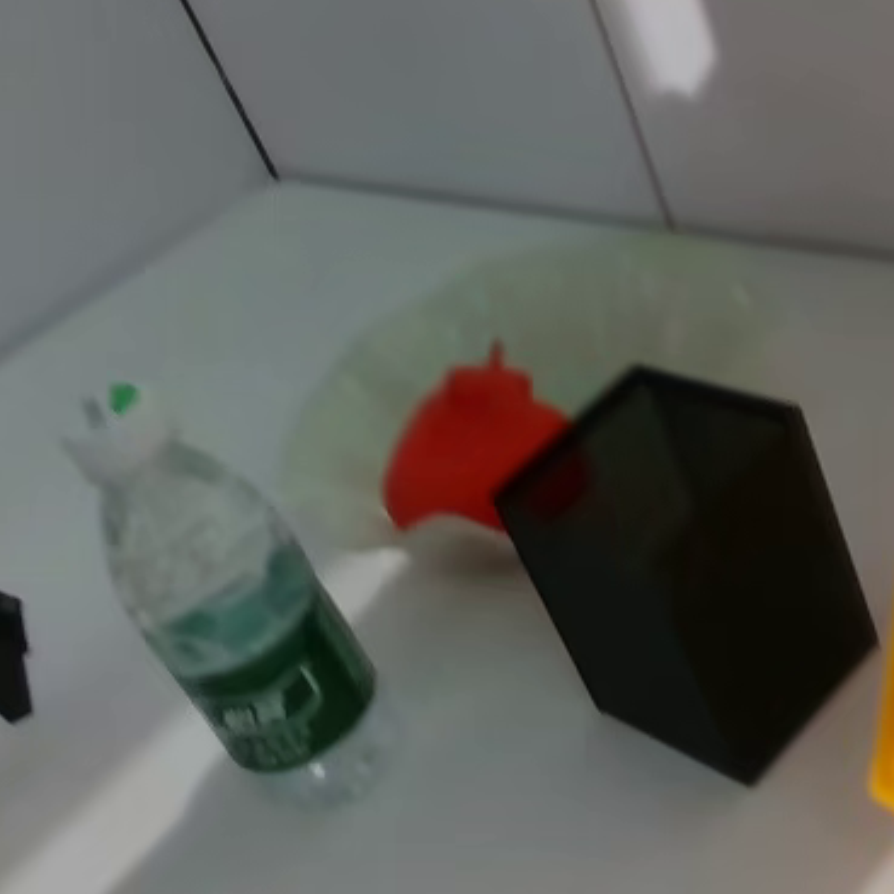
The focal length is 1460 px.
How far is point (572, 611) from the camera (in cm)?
47.6
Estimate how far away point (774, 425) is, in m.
0.444
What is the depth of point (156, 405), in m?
0.460
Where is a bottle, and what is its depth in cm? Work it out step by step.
Position in the image: (226, 621)
Endpoints: (149, 644), (298, 545)
Size in the image = √((298 − 149)² + (644 − 545)²) = 179 px
Physical size ≈ 5.8 cm
Distance = focal length × physical size / size in the image = 1460 × 5.8 / 179 = 47.3 cm
